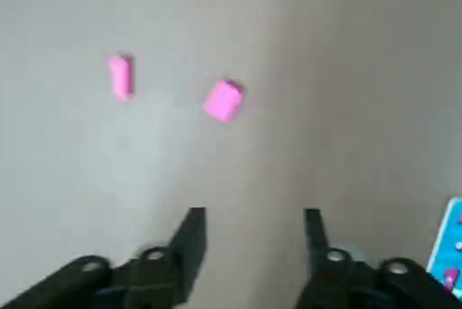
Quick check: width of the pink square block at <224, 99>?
2.9 centimetres.
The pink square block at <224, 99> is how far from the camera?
32.8 centimetres.
